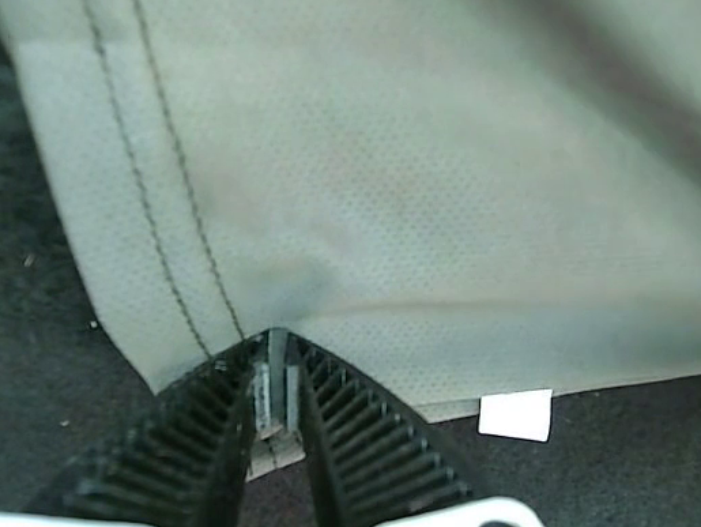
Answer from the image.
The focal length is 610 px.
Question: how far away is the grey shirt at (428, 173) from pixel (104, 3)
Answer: The real-world distance between pixel (104, 3) and the grey shirt at (428, 173) is approximately 3 inches.

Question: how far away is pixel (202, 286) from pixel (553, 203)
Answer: The real-world distance between pixel (553, 203) and pixel (202, 286) is approximately 4 inches.

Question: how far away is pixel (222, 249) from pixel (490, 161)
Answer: The real-world distance between pixel (490, 161) and pixel (222, 249) is approximately 3 inches.

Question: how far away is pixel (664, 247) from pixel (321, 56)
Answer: The real-world distance between pixel (321, 56) and pixel (664, 247) is approximately 4 inches.

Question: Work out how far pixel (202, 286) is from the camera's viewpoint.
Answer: Pixel (202, 286) lies at roughly 6 inches from the camera.

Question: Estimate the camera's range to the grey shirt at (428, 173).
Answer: From the lens, the grey shirt at (428, 173) is about 6 inches away.

